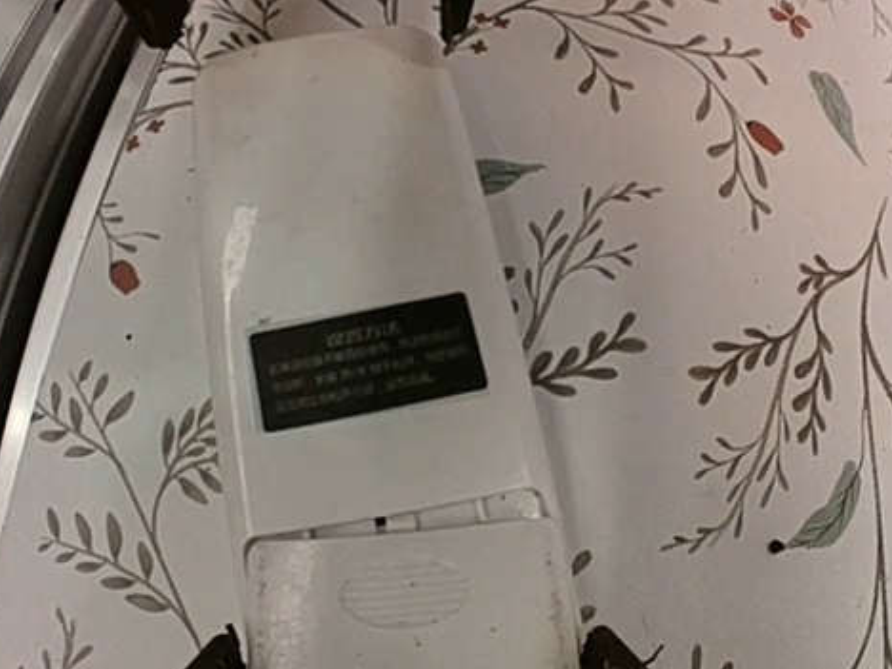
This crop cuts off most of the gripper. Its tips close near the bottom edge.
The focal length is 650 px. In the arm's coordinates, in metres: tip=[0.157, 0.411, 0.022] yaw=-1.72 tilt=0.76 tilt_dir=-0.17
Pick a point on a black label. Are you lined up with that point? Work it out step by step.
Black label: at (391, 357)
Going straight down, the gripper lands at: (409, 662)
Offset right in the picture ≈ -0.001 m
Offset up in the picture ≈ 0.049 m
Picture right, in the arm's axes = (cos(yaw), sin(yaw)) = (cos(-1.72), sin(-1.72)) = (-0.149, -0.989)
Picture up, in the arm's axes = (-sin(yaw), cos(yaw)) = (0.989, -0.149)
Move = offset right × picture right + offset up × picture up = -0.001 × (-0.149, -0.989) + 0.049 × (0.989, -0.149) = (0.049, -0.006) m
New position = tip + move = (0.157, 0.411) + (0.049, -0.006) = (0.206, 0.405) m
Distance to move = √(0.049² + (-0.006)²) = 0.049 m
Lined up (within 0.02 m)? 0.049 ≥ 0.02, so no
